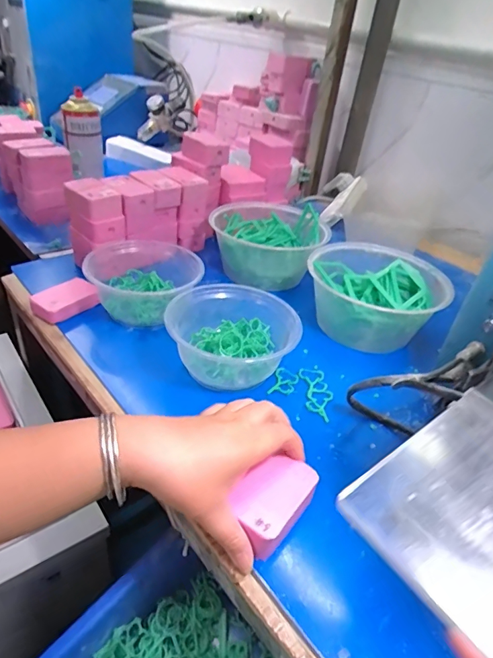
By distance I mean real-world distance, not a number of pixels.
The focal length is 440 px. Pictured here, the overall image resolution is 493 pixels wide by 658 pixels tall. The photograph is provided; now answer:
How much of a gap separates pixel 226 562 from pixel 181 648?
123 mm

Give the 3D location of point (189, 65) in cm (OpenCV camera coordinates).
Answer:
(-15.4, -71.1, 119.6)

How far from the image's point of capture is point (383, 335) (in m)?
0.52

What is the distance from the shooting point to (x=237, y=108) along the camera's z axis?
1.01 metres

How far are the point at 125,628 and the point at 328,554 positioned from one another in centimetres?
19.8

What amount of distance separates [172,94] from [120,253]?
34.52 inches

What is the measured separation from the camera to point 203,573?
1.372 feet

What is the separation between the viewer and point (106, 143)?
1046 millimetres

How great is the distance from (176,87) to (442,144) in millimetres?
755

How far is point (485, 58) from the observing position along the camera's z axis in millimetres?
739

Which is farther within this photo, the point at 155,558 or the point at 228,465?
the point at 155,558

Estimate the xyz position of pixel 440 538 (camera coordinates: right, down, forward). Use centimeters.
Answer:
(8.0, 8.7, 18.5)

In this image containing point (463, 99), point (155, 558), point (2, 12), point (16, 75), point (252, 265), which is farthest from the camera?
point (16, 75)

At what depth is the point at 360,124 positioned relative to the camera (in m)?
0.88

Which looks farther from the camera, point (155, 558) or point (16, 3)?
point (16, 3)

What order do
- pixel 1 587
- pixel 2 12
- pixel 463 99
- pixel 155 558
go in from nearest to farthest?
pixel 155 558 < pixel 1 587 < pixel 463 99 < pixel 2 12

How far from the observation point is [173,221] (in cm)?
64.1

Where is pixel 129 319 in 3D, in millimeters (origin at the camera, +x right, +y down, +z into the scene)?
(-135, -11, 507)

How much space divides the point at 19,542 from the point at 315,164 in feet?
2.75

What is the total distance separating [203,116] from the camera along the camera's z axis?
3.646 ft

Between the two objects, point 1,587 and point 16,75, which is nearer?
point 1,587

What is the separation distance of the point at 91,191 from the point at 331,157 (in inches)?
22.73

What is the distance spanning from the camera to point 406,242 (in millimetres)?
809
